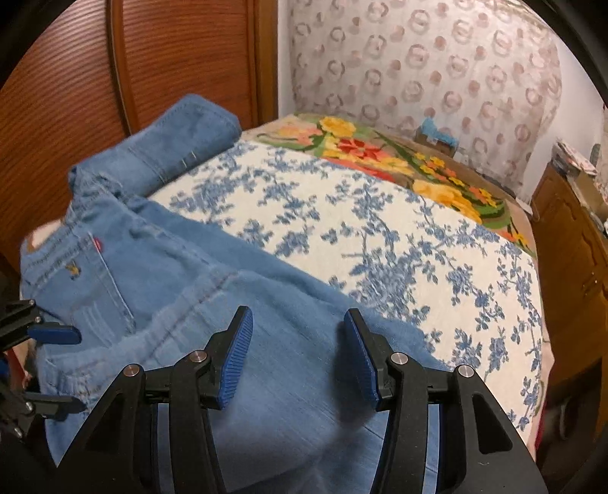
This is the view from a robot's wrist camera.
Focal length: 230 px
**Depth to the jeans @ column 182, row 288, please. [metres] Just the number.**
0.159

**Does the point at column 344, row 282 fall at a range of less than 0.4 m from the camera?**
Yes.

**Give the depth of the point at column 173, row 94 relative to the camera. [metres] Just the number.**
0.691

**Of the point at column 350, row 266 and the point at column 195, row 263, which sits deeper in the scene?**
point at column 350, row 266

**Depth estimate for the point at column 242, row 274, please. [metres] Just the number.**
0.154

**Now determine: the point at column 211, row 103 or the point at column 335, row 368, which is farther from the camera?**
point at column 211, row 103

